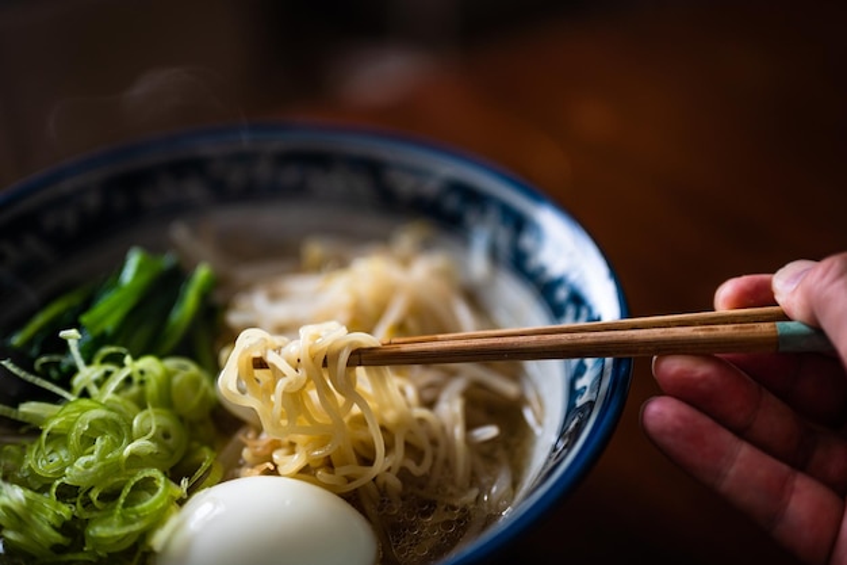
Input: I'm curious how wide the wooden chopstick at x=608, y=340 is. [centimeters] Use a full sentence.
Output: A grasp on the wooden chopstick at x=608, y=340 requires a jaw opening of about 0.9 cm.
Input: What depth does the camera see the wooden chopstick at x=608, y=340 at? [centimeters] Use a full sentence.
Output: The wooden chopstick at x=608, y=340 has a depth from the camera of 35.6 cm.
